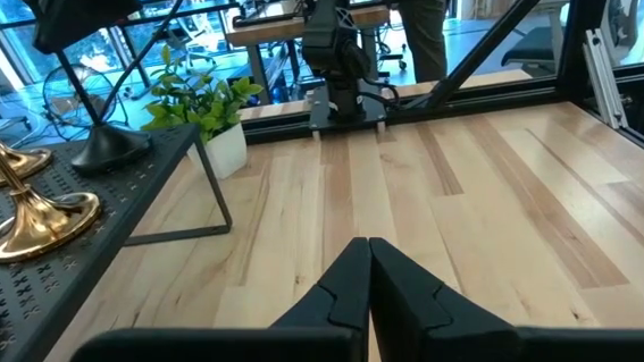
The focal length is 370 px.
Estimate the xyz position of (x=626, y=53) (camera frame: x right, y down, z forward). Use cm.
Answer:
(138.4, -57.9, 161.9)

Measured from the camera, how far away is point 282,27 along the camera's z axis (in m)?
1.798

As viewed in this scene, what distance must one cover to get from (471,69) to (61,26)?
1.698 feet

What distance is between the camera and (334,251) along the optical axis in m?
0.389

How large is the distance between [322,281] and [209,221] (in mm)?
428

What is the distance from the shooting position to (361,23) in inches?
67.87

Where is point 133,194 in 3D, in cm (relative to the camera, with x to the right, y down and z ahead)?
(-13.8, 1.0, 27.4)

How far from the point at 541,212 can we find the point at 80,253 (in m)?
0.410

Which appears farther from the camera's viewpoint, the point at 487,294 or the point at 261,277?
the point at 261,277

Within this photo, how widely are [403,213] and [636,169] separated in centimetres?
27.8

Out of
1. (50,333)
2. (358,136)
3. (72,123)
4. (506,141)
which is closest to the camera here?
(50,333)

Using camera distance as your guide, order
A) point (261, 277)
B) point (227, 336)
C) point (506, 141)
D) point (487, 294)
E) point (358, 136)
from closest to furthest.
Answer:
point (227, 336), point (487, 294), point (261, 277), point (506, 141), point (358, 136)

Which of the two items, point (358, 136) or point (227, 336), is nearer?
point (227, 336)

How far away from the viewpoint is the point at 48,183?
31.8cm

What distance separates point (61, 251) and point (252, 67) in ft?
5.836

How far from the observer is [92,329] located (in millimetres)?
356

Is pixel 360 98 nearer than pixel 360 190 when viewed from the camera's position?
No

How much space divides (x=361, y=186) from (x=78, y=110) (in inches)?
155.04

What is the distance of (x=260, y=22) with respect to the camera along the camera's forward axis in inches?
75.87

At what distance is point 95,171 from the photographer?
0.316 meters

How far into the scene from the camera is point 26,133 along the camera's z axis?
139.85 inches

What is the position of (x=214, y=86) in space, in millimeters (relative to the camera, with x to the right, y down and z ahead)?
(-150, -132, 525)

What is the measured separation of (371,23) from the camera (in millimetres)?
1725
